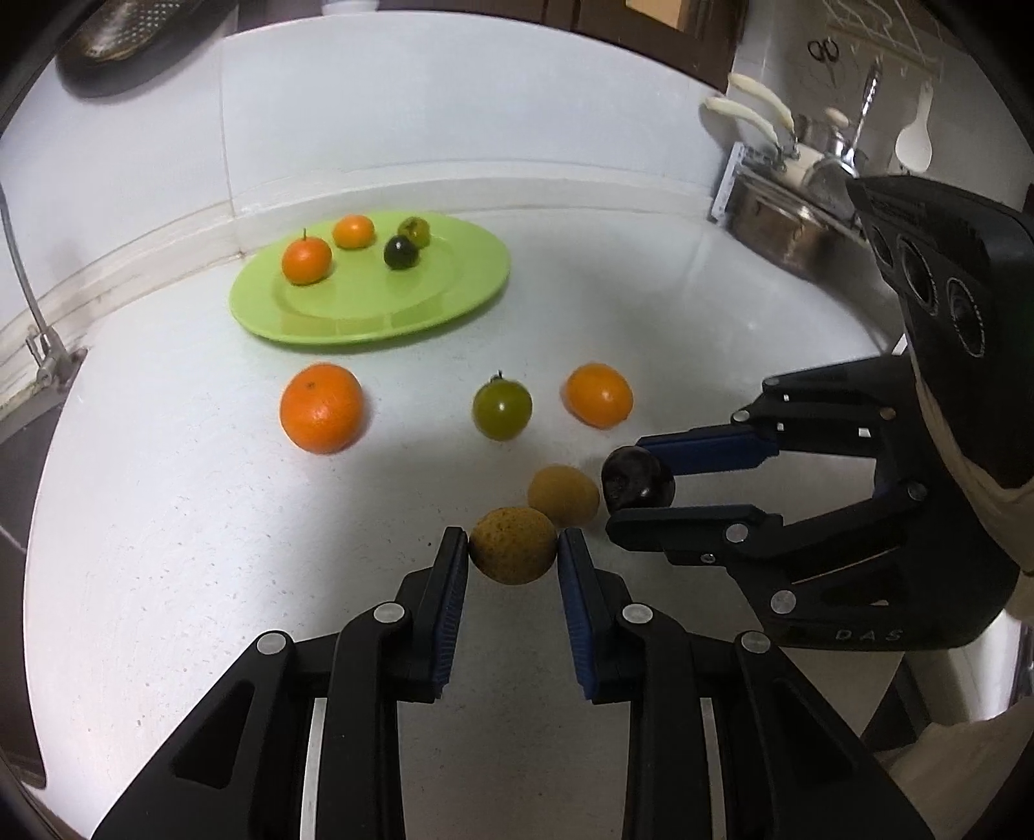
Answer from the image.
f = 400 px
- If depth keying removed only the more distant of the round brown fruit at pixel x=511, y=541 and the green tomato at pixel x=504, y=400, would the green tomato at pixel x=504, y=400 stay in the picture?
- No.
- Towing the round brown fruit at pixel x=511, y=541 and the green tomato at pixel x=504, y=400 away from the lens together, is the green tomato at pixel x=504, y=400 the trailing one?
- No.
